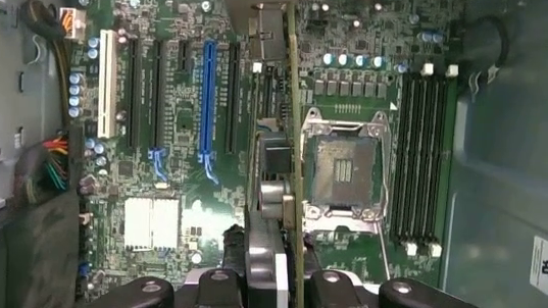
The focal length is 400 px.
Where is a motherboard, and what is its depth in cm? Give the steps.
Position in the image: (171, 92)
Edges: (85, 142), (452, 129)
Size in pixels = √((452 − 85)² + (142 − 129)²) = 367 px
Actual size ≈ 30.4 cm
Distance = focal length × actual size / size in pixels = 400 × 30.4 / 367 = 33.1 cm
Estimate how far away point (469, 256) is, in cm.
30.4
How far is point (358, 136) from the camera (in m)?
0.333
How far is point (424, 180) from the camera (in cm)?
33.4
